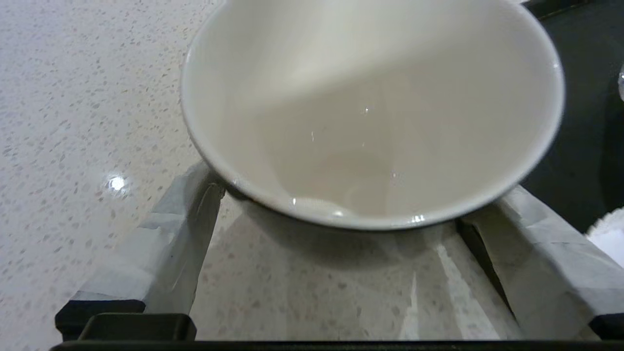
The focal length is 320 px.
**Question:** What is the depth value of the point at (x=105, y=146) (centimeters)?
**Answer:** About 21 centimeters

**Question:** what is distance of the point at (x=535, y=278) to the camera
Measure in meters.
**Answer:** About 0.09 meters

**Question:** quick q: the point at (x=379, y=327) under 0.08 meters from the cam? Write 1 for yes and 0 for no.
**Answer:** 0

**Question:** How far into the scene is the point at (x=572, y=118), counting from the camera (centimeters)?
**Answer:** About 18 centimeters

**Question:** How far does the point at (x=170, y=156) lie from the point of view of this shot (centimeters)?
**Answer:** About 20 centimeters

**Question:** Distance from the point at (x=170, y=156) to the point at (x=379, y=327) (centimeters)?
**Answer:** About 16 centimeters

